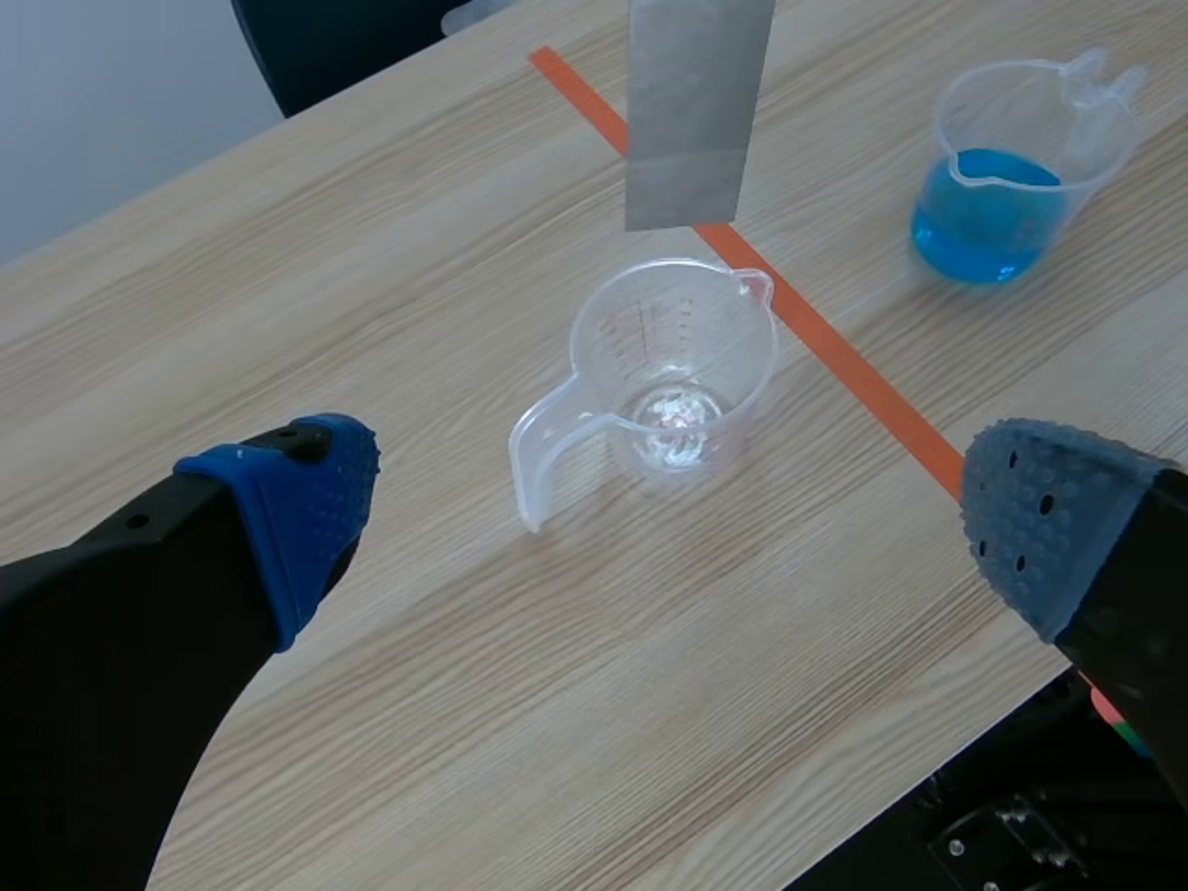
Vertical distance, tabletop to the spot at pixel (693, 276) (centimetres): 9
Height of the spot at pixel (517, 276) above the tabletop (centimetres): 0
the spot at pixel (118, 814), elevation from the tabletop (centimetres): 30
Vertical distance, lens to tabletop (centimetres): 37
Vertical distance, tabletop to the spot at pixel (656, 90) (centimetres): 19
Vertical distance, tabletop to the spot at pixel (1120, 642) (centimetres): 28
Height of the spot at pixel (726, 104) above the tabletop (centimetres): 18
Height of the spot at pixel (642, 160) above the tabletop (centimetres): 16
